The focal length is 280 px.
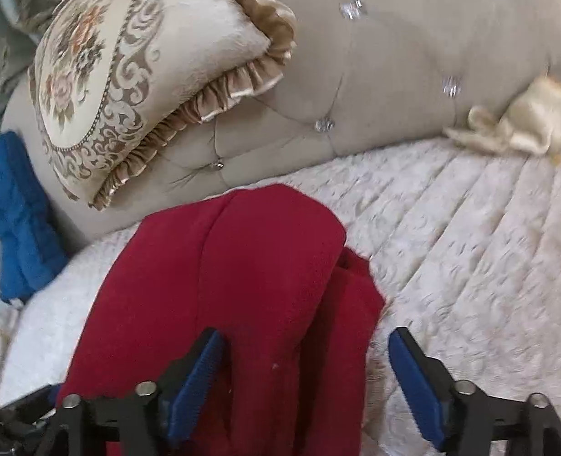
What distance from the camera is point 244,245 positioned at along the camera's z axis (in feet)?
0.502

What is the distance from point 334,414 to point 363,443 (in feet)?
0.077

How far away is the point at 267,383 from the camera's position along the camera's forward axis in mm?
97

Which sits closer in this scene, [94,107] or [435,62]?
[435,62]

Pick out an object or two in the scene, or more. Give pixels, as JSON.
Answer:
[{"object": "cream cloth", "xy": [530, 120]}, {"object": "blue cloth", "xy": [14, 217]}]

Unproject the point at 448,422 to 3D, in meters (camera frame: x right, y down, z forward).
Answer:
(0.045, 0.052, 0.051)

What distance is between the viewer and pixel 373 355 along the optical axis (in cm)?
12.7

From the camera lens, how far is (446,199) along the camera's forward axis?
0.610 ft

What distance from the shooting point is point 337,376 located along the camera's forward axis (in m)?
0.110

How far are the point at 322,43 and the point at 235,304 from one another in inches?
9.56

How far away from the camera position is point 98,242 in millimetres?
535

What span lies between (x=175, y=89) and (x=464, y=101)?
300 millimetres

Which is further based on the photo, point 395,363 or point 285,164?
point 285,164

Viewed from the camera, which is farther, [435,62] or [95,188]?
[95,188]

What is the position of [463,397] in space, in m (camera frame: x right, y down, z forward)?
(0.052, 0.048, 0.056)

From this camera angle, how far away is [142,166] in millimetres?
341

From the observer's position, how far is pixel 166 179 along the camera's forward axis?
0.383 metres

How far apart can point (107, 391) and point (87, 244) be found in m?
0.671
